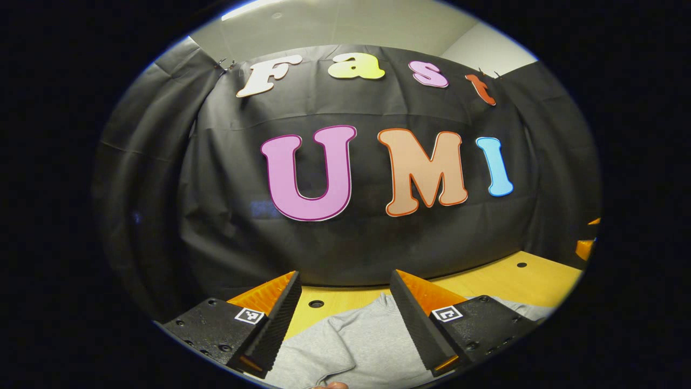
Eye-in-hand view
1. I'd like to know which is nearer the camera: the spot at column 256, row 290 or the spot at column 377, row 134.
The spot at column 256, row 290
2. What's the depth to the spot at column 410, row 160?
53.2 cm
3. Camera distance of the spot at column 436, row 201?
52.3 cm
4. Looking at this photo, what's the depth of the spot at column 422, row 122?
55.2 cm
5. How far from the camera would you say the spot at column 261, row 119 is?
53.9 cm
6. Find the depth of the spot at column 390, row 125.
55.2 cm
